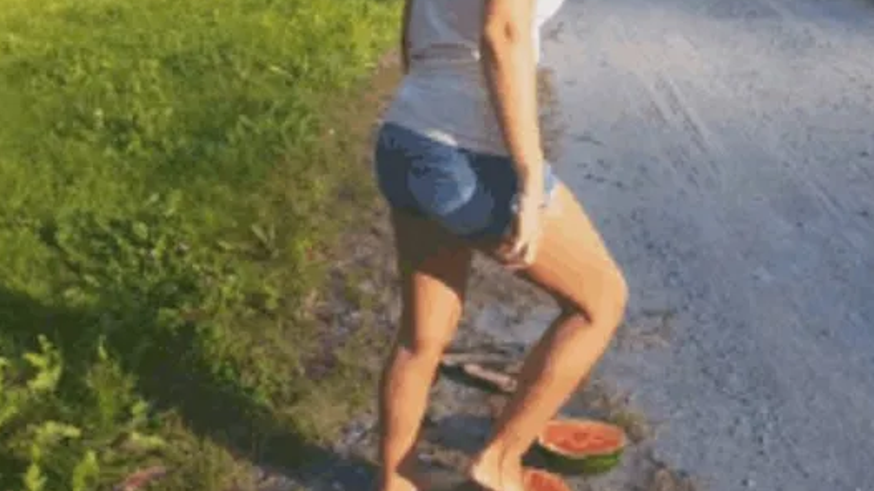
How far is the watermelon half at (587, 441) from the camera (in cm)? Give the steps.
Endpoints: (537, 438), (622, 452)
True size ≈ 25.1 cm
Size in the image = √((622 − 537)² + (452 − 438)²) = 86 px
Focal length ≈ 1330 px
Depth = focal length × true size ÷ size in the image = 1330 × 25.1 ÷ 86 = 388.2 cm
